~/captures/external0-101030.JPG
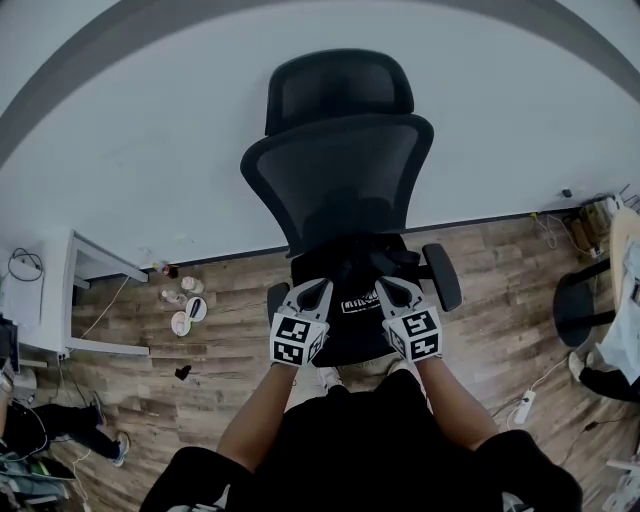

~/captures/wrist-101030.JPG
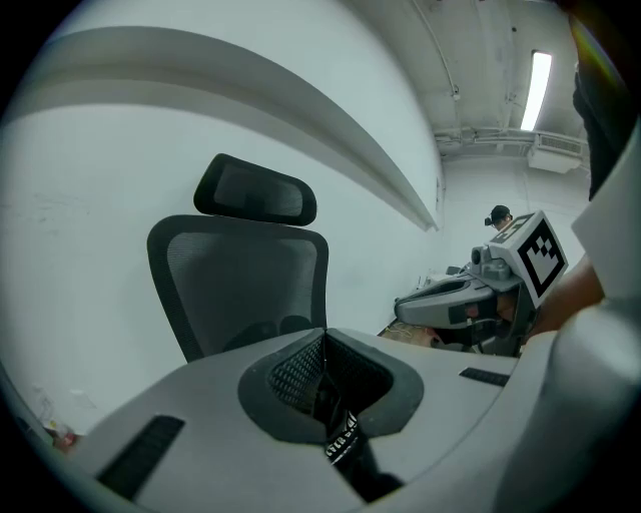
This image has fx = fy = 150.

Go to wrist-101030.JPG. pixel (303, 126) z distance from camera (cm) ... 47.4
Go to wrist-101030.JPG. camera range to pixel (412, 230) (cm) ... 152.3
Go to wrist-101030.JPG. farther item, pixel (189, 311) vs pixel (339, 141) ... pixel (339, 141)
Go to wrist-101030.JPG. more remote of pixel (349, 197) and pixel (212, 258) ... pixel (349, 197)
